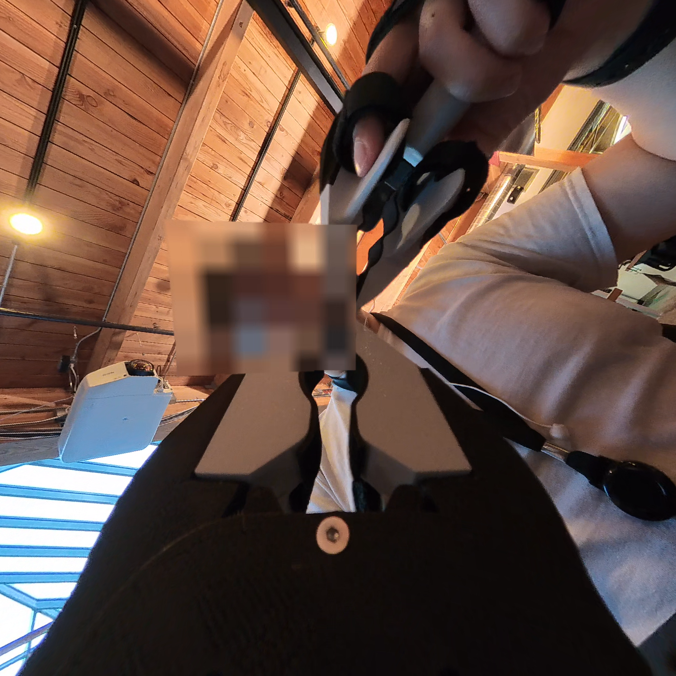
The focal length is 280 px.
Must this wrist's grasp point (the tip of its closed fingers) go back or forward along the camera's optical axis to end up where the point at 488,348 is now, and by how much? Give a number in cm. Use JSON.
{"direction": "forward", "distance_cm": 11.6}

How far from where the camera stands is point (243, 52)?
2.09m

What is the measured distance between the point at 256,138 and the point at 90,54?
1101mm

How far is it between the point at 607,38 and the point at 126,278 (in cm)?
275.0

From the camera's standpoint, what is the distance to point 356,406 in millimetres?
81

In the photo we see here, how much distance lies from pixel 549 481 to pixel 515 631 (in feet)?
0.71

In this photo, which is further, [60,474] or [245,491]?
[60,474]

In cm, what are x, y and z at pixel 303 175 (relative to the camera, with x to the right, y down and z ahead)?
(-35.7, -169.6, 295.4)

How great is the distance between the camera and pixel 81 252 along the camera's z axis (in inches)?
80.78

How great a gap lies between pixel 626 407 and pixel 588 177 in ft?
0.72

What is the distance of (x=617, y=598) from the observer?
0.17m

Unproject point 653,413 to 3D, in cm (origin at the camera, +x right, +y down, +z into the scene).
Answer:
(20.9, 5.0, 18.8)

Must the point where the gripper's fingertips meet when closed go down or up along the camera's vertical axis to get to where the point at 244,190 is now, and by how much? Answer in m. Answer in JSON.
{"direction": "up", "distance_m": 1.345}

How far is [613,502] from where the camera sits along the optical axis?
0.17 meters

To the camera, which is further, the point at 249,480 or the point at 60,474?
the point at 60,474

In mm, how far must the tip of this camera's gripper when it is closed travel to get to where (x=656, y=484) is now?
205

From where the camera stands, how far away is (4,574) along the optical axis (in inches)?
179.25

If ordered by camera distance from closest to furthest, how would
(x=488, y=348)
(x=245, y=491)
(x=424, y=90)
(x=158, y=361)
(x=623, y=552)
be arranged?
(x=245, y=491) < (x=424, y=90) < (x=623, y=552) < (x=488, y=348) < (x=158, y=361)

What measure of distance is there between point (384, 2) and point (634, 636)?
13.360ft

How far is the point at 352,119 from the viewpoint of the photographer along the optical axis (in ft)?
0.44

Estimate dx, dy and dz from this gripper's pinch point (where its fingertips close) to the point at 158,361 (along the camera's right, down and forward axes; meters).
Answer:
(-1.831, 0.249, 2.745)

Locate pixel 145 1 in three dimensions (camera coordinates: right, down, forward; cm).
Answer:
(-112.8, -197.1, 166.3)

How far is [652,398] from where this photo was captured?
0.19m

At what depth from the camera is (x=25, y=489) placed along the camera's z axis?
464.9cm

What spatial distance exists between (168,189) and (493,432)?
8.251 feet

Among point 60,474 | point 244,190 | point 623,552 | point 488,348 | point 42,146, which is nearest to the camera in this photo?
point 623,552

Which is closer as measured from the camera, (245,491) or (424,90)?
(245,491)
